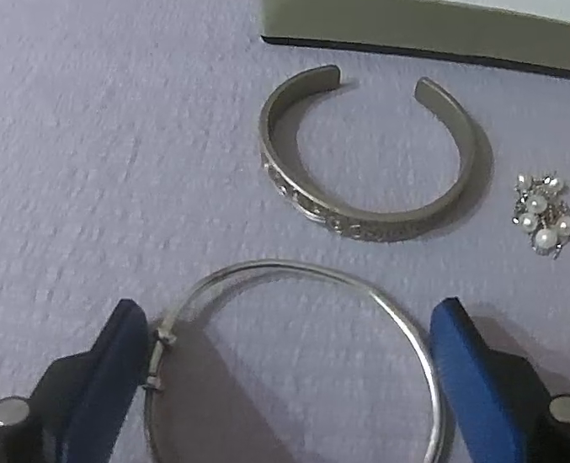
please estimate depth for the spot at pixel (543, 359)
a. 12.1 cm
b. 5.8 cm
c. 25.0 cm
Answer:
a
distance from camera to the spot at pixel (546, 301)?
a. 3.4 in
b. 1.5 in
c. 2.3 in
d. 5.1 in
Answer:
d
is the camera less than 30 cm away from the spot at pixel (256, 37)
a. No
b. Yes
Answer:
b
